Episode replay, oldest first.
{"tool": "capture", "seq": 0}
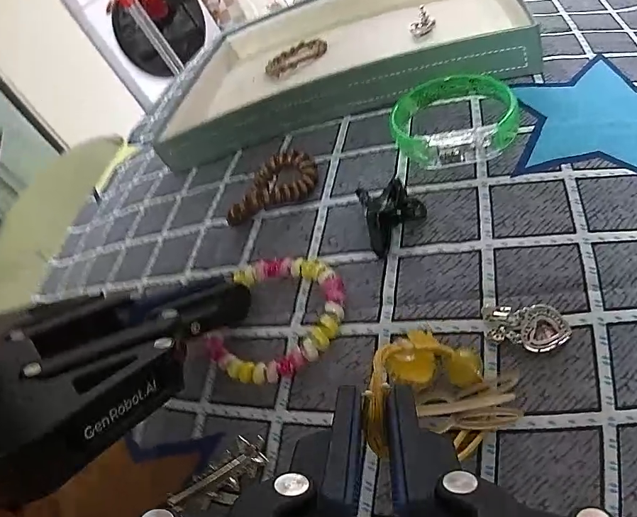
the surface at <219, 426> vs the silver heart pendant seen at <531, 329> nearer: the silver heart pendant seen at <531, 329>
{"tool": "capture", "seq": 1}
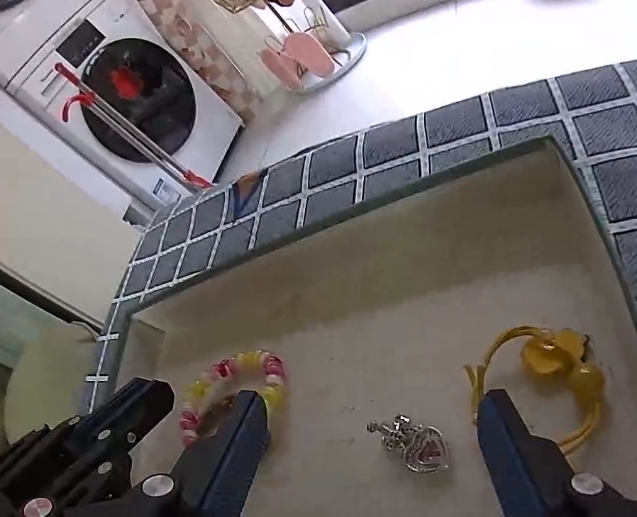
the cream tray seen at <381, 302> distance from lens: 205mm
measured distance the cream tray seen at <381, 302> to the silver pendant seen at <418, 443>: 73mm
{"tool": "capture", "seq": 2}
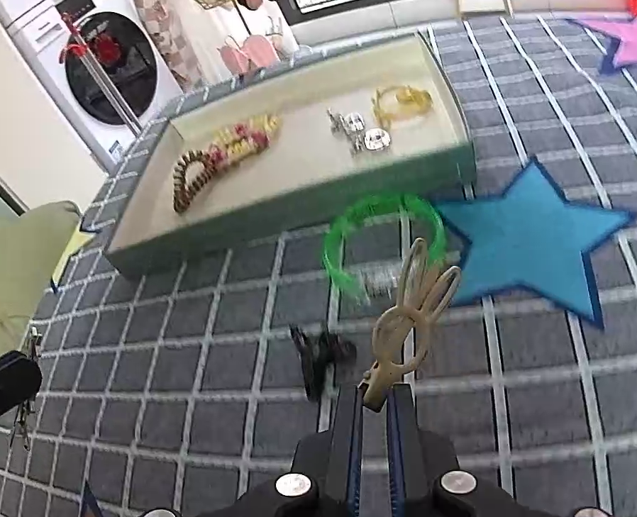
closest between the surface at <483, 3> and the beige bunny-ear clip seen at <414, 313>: the beige bunny-ear clip seen at <414, 313>
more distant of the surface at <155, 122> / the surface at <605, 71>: the surface at <155, 122>
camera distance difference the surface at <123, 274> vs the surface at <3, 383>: 188mm
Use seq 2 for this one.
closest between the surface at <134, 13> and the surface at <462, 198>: the surface at <462, 198>
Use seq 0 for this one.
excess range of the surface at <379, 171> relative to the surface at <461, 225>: 46mm
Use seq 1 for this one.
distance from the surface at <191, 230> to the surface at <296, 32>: 1408mm
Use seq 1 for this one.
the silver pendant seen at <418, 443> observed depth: 152mm
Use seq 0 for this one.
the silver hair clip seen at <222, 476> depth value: 163mm
